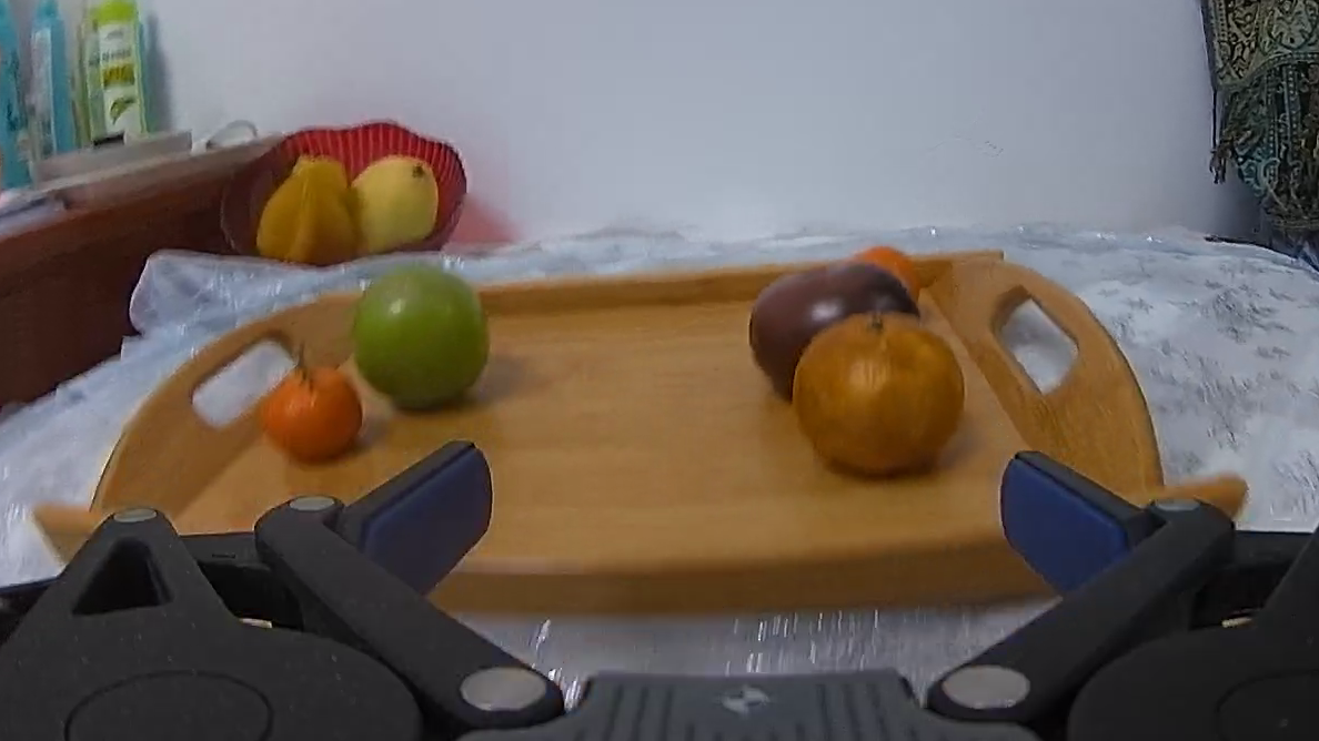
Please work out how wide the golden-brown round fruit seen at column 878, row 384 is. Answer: Approximately 5.2 cm
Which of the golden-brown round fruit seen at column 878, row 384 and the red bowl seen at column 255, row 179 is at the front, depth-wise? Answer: The golden-brown round fruit
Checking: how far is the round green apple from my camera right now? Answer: Approximately 30.6 cm
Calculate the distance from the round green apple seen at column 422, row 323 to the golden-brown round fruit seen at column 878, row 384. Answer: Approximately 17.9 cm
